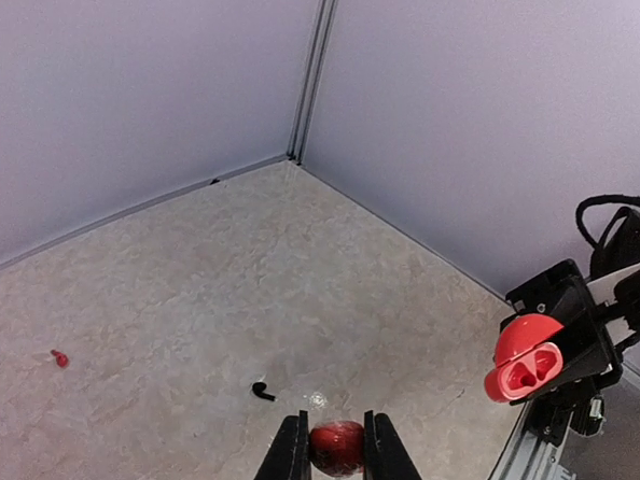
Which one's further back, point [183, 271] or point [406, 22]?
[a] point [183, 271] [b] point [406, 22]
b
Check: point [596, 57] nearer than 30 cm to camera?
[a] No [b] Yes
a
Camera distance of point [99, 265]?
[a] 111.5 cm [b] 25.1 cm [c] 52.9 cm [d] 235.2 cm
c
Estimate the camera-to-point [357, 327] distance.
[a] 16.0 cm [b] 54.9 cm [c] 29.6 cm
b
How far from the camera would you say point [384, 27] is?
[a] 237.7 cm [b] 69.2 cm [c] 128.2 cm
b
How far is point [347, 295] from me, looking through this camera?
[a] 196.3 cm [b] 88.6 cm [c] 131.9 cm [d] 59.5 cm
d
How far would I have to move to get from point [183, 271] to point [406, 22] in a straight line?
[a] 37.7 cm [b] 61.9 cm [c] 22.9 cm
b
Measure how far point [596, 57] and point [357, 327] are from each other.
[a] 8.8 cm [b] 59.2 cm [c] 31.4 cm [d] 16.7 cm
b
